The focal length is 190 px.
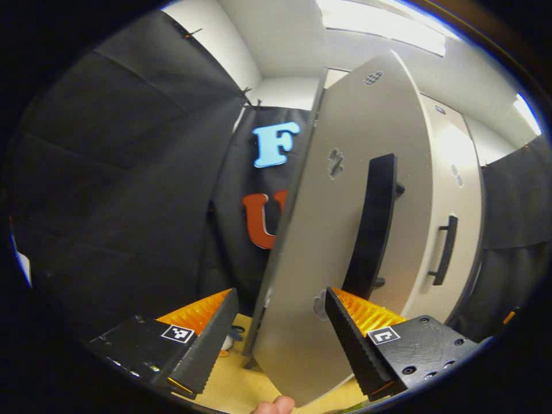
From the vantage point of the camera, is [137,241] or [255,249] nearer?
[137,241]

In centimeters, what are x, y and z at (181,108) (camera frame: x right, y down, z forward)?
(-43.3, -50.7, 64.5)

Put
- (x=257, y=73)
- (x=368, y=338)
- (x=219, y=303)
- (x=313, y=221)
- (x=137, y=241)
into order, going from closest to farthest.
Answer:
(x=368, y=338) < (x=219, y=303) < (x=313, y=221) < (x=137, y=241) < (x=257, y=73)

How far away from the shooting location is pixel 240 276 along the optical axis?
927 millimetres

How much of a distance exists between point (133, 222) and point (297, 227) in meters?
0.60

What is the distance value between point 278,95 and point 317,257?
2.36m

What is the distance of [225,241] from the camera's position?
3.083 ft

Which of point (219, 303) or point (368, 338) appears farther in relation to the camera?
point (219, 303)

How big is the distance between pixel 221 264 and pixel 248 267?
5.95 inches

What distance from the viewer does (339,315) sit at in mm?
98

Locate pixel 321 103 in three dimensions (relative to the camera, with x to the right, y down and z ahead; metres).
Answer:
(0.106, -0.283, 0.368)

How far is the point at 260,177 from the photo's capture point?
0.99 meters

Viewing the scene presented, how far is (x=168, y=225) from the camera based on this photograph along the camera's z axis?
69.2 cm

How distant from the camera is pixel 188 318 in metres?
0.09

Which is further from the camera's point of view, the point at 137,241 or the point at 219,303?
the point at 137,241

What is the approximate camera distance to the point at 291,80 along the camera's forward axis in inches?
75.96

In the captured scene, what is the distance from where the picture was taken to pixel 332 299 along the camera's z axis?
12.2cm

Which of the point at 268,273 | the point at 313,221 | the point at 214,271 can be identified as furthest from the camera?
the point at 214,271

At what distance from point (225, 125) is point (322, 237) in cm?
102.5

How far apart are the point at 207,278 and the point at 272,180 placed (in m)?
0.70

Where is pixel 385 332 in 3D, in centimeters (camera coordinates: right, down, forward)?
(5.4, 7.2, 5.9)

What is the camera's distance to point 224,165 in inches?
40.19

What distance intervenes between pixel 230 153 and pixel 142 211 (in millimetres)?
656
